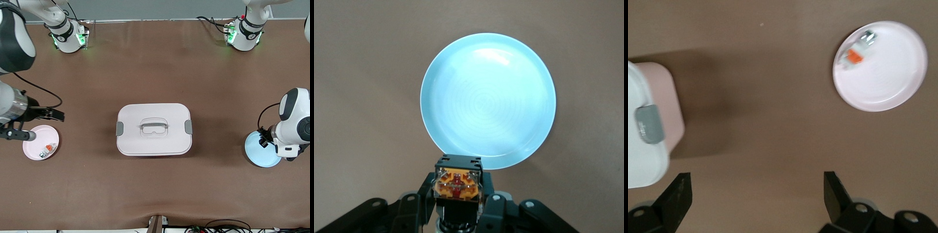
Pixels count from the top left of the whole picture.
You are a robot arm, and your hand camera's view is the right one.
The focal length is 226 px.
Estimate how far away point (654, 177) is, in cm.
39.8
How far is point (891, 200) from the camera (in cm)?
55.3
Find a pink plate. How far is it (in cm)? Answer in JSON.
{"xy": [887, 75], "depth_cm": 47.8}
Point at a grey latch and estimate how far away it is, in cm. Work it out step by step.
Position in the image: (648, 124)
Edges: (644, 106), (655, 144)
Size in the image = sqrt((655 - 644)^2 + (144 - 106)^2) = 40 px
Actual size ≈ 6.7 cm
Depth = focal length * actual size / size in the image = 226 * 6.7 / 40 = 37.9 cm
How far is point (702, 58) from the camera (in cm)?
49.5
